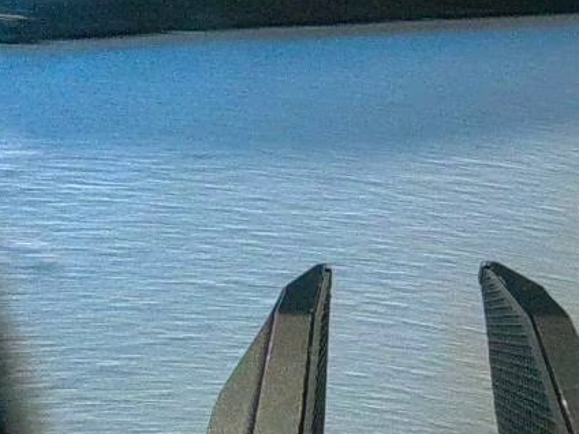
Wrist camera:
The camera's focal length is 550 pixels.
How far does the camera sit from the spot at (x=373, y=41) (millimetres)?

222 millimetres

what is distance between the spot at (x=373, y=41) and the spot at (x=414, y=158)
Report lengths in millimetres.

54 millimetres

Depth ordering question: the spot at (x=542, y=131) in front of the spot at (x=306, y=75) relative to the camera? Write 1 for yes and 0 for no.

0

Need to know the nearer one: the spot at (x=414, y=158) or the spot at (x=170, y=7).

The spot at (x=170, y=7)

